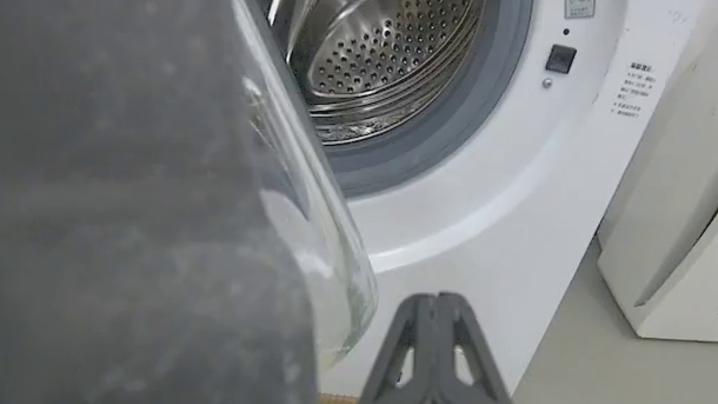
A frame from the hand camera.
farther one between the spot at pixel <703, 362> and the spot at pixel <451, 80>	spot at pixel <703, 362>
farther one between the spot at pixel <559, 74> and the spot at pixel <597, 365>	spot at pixel <597, 365>
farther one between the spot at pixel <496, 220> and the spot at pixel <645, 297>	spot at pixel <645, 297>
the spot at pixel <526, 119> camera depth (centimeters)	51
